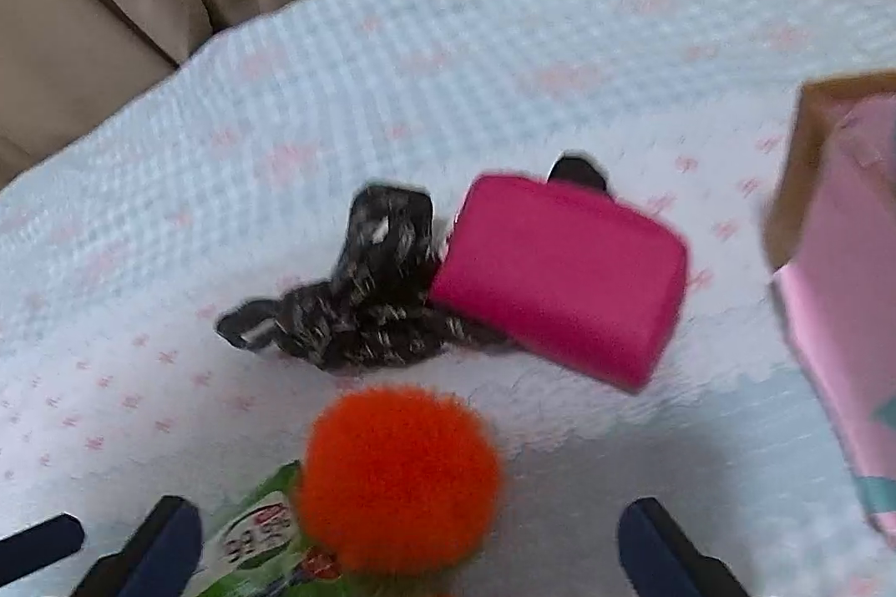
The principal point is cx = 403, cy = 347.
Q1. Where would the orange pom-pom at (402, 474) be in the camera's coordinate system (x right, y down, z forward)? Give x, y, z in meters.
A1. [0.000, 0.035, 0.153]

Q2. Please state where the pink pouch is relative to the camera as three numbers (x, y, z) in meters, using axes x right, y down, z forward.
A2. [0.058, -0.034, 0.181]

